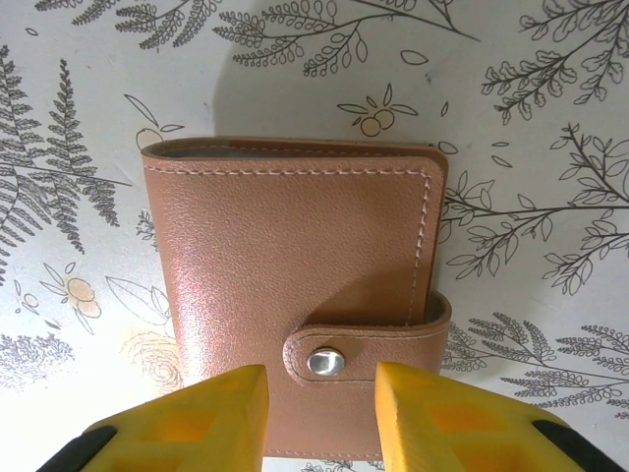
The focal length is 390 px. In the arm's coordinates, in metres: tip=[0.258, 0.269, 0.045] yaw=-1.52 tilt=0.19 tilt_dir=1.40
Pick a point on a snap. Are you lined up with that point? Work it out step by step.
Snap: at (325, 362)
Where the gripper would land: (325, 367)
Error right in the image ≈ 0.000 m
Error up in the image ≈ 0.001 m
Image right, in the arm's axes = (cos(yaw), sin(yaw)) = (cos(-1.52), sin(-1.52)) = (0.051, -0.999)
Image up, in the arm's axes = (-sin(yaw), cos(yaw)) = (0.999, 0.051)
Move = error right * image right + error up * image up = 0.000 * (0.051, -0.999) + 0.001 * (0.999, 0.051) = (0.001, 0.000) m
New position = tip + move = (0.258, 0.269) + (0.001, 0.000) = (0.259, 0.269) m
Length of the move = sqrt(0.001^2 + 0.000^2) = 0.001 m
Lined up (within 0.02 m)? 0.001 < 0.02, so yes
